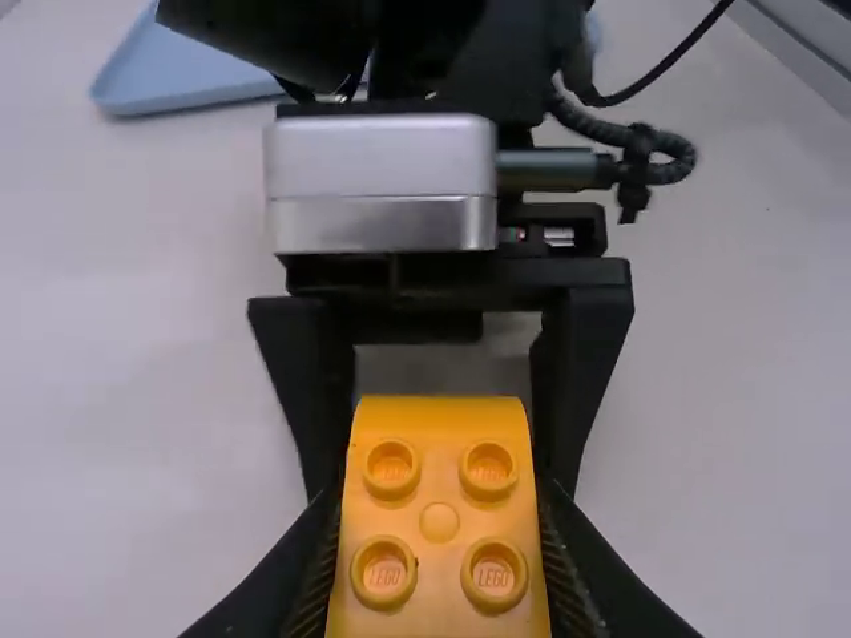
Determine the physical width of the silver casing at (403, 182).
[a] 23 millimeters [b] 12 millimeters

[a]

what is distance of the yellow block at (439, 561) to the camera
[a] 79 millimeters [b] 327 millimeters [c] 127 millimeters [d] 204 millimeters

[a]

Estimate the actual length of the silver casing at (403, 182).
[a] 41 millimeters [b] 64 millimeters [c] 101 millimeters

[a]

